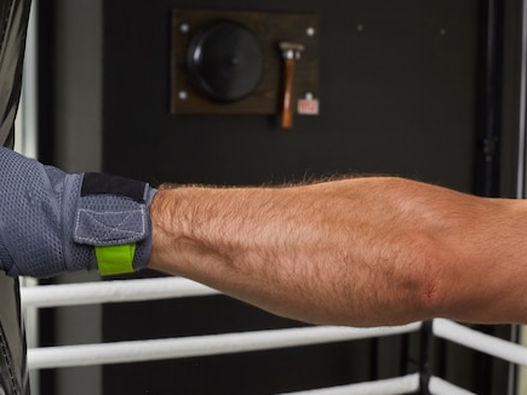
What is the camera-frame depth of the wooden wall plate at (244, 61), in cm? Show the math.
Edge pixels: (170, 67), (318, 67)
Physical size parallel to the image plane ~ 36.1 cm
Size in pixels = 318 - 170 = 148 px
Focal length ~ 930 px
Distance from the camera = focal length * physical size / size in pixels = 930 * 36.1 / 148 = 226.8 cm
